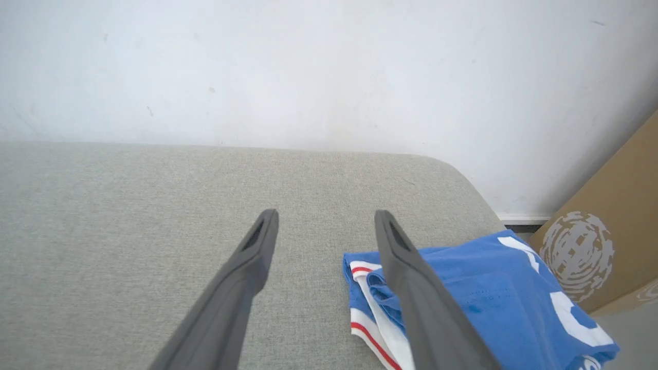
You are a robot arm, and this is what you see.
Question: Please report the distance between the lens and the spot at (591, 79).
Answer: 18.8 in

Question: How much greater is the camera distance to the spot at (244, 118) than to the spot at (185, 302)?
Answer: 11.9 in

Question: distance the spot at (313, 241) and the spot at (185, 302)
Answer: 4.9 in

